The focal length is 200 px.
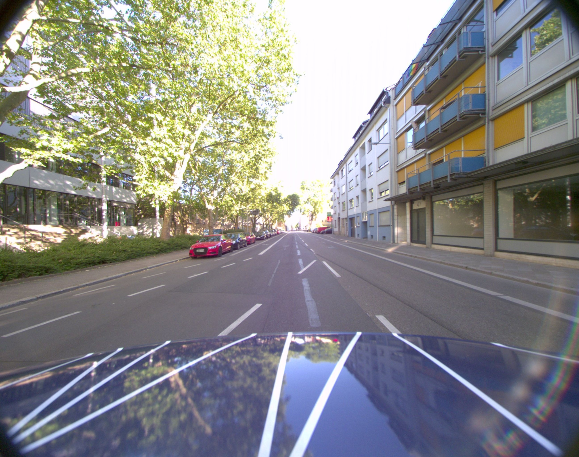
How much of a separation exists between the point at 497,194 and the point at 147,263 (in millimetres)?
16946

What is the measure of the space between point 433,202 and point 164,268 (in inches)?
624

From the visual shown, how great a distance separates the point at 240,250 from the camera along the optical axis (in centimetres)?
1721

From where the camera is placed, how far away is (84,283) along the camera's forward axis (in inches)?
278

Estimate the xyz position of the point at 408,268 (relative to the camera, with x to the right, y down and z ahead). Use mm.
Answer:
(4811, 1547, 8305)

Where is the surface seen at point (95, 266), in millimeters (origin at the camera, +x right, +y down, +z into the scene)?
(-8651, 1608, 9030)

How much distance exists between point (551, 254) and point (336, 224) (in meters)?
35.8

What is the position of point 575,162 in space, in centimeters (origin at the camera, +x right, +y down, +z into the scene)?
(865, -207, 618)

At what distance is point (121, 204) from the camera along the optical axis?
25698mm

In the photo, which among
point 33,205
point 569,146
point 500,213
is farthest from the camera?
point 33,205

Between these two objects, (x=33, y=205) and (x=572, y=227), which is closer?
(x=572, y=227)

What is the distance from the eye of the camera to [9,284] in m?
6.29

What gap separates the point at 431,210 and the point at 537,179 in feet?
18.2

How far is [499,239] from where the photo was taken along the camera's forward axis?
8676 mm

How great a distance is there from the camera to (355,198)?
92.2 feet

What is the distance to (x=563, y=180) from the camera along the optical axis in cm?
655

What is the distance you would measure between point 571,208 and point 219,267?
21.3 meters

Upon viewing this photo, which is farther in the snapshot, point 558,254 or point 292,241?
point 292,241

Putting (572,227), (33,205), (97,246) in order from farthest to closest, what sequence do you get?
(33,205)
(572,227)
(97,246)

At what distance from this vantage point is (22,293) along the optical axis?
19.4 feet

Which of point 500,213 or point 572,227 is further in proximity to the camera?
point 572,227

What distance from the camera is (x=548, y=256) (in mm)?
7003

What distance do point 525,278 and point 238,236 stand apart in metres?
17.4
